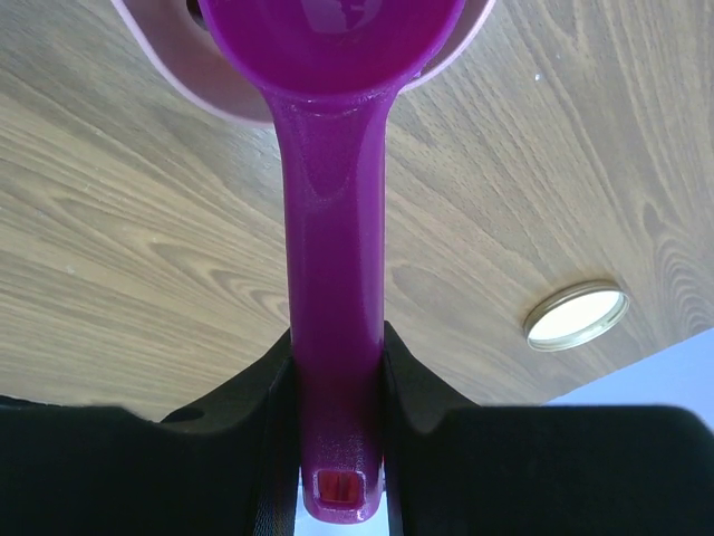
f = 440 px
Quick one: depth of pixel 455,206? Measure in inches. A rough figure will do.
approximately 10 in
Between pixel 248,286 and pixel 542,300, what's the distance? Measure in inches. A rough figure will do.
approximately 9 in
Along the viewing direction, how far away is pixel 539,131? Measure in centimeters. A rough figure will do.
approximately 22 cm
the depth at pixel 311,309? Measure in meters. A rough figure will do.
approximately 0.10 m
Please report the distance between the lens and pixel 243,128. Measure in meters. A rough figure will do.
approximately 0.18 m
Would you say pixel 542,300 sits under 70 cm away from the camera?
yes
